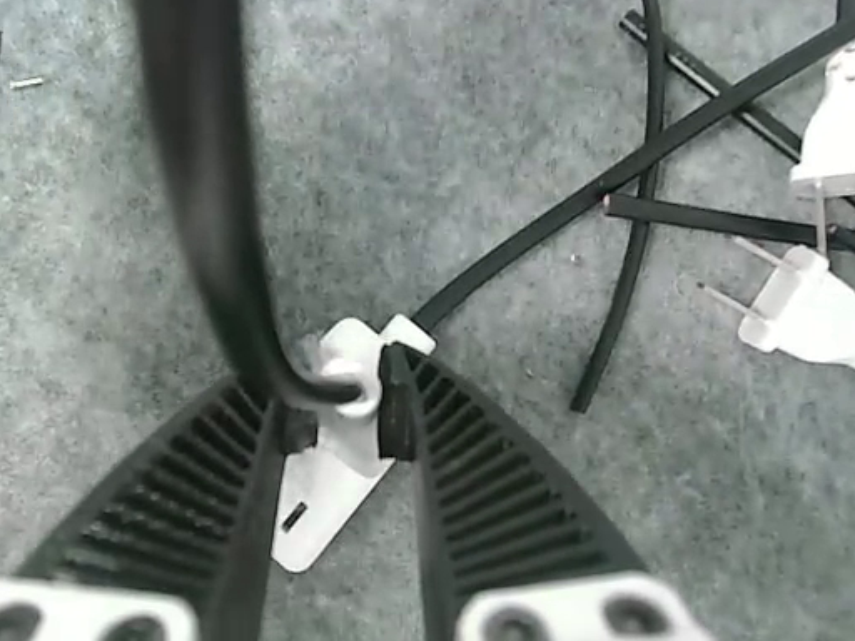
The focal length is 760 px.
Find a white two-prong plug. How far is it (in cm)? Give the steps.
Position in the image: (805, 314)
Edge pixels: (803, 359), (831, 273)
Apparent size = √((831 - 803)² + (359 - 273)²) = 90 px
Real size ≈ 2.0 cm
Distance from the camera = focal length × real size / apparent size = 760 × 2.0 / 90 = 16.9 cm
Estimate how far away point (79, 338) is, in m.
0.210
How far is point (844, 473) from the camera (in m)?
0.174
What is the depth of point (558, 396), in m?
0.186
